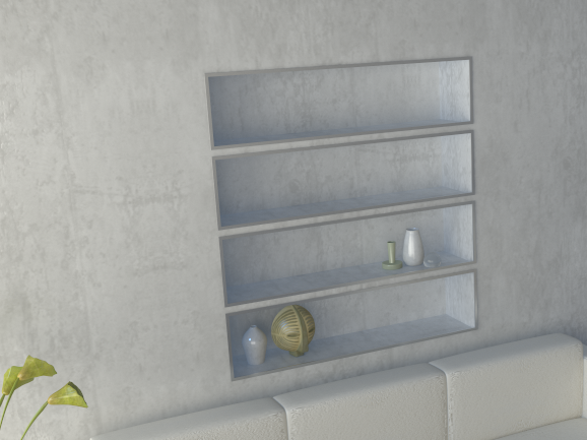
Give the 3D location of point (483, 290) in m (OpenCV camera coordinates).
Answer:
(0.69, 0.26, 3.23)

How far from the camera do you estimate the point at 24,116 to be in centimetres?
260

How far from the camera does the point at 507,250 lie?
10.6ft

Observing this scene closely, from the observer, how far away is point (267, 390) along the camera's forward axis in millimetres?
3001

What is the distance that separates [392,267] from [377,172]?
351 millimetres

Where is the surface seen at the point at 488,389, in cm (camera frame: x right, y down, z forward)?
(67, 58, 302)

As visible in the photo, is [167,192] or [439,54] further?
[439,54]

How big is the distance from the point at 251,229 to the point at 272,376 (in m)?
0.51

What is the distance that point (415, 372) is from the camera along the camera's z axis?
2974 mm

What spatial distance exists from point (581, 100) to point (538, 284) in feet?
2.30

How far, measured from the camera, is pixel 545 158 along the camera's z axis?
323 centimetres

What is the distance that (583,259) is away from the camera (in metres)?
3.37

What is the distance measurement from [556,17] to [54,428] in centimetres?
216

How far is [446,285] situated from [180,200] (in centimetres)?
116

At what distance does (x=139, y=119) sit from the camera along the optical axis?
2.71 meters

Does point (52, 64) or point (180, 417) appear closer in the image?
point (52, 64)

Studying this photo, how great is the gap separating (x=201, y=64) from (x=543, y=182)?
1.33 m

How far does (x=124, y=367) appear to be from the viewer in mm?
2818

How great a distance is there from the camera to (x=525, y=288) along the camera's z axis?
330 cm

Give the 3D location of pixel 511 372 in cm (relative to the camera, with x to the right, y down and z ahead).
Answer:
(75, 53, 304)

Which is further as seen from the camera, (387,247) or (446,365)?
(387,247)

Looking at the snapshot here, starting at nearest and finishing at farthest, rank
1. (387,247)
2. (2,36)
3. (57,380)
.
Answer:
(2,36)
(57,380)
(387,247)

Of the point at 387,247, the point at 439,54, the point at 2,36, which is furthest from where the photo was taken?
the point at 387,247
